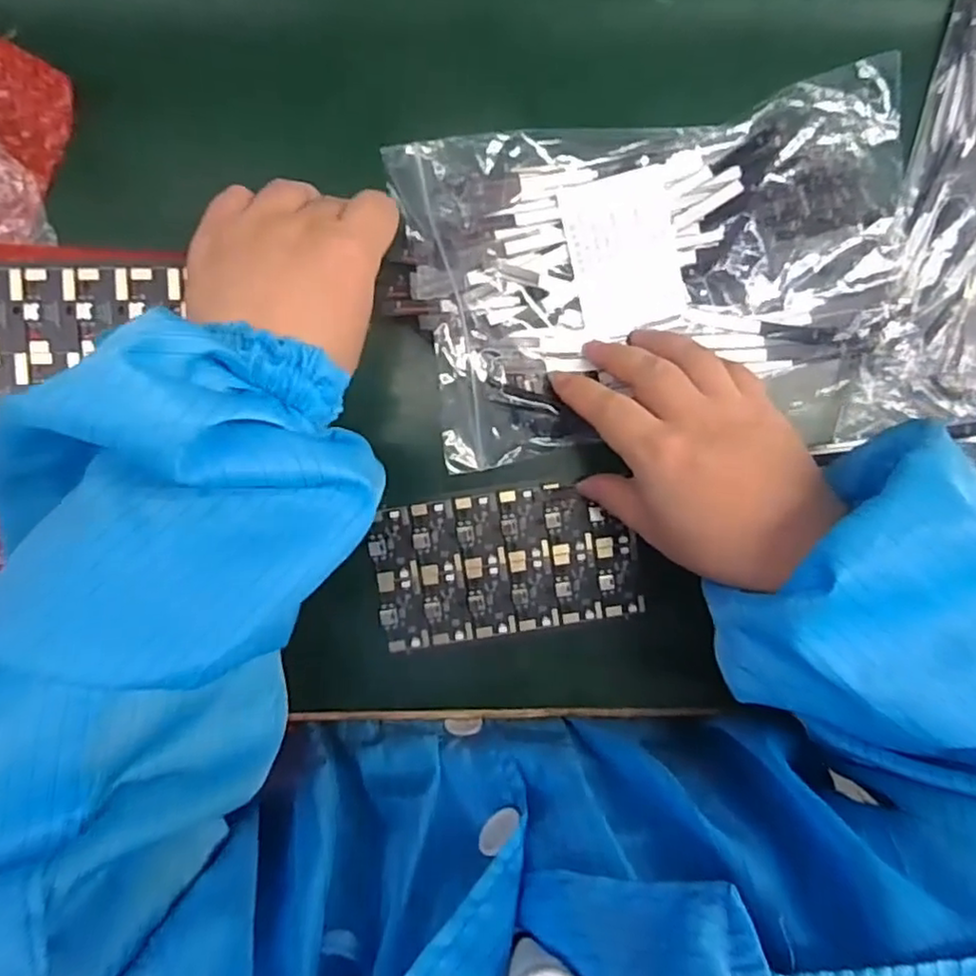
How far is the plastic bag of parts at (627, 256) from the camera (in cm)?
31.7
